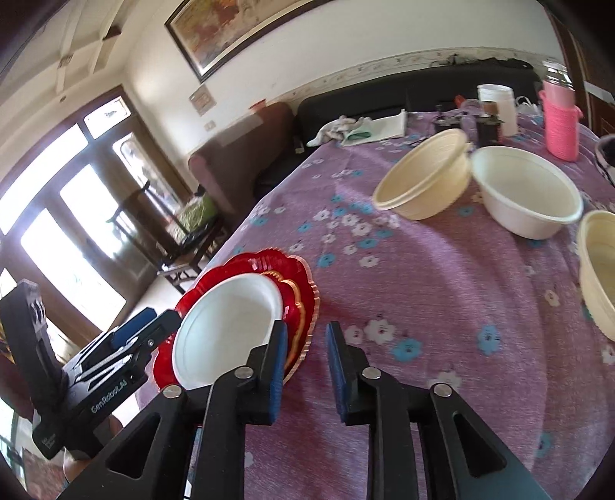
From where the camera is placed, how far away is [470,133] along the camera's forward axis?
0.32m

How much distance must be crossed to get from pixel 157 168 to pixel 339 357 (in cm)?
351.3

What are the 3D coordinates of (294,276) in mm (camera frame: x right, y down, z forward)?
(-8, 11, 228)

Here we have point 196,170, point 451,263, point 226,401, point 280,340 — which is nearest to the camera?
point 226,401

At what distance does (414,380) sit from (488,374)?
60mm

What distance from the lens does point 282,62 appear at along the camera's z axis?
1.37m

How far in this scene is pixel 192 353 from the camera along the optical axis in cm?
21.3

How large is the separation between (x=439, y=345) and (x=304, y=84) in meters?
2.01

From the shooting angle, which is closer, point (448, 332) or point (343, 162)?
point (448, 332)

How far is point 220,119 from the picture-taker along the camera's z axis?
80.84 inches

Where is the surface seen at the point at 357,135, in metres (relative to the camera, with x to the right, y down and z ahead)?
(0.146, -0.349, 0.555)

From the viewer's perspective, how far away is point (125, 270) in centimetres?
234.9

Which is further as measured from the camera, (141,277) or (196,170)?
(141,277)

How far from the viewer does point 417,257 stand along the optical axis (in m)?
0.23

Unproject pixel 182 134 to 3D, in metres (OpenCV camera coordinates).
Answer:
(-1.538, -1.657, 2.384)

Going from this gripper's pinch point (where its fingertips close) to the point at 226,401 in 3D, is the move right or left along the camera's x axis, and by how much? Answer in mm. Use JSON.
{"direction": "left", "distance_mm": 24}

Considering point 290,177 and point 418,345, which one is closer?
point 418,345

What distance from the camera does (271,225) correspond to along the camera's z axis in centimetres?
40.0

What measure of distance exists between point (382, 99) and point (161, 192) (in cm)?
290.9

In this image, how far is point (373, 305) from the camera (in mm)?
213

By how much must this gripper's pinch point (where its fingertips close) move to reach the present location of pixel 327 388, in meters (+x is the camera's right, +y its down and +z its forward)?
(0.019, 0.064, 0.043)

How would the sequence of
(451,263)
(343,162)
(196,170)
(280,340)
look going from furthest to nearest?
1. (196,170)
2. (343,162)
3. (451,263)
4. (280,340)

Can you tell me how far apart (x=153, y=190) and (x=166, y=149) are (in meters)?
0.64

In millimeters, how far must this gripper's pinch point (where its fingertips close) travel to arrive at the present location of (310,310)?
58

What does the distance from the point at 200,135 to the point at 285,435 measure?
9.785 ft

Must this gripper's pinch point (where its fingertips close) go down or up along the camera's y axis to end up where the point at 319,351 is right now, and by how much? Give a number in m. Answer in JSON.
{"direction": "down", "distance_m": 0.041}

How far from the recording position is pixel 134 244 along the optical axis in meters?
1.21
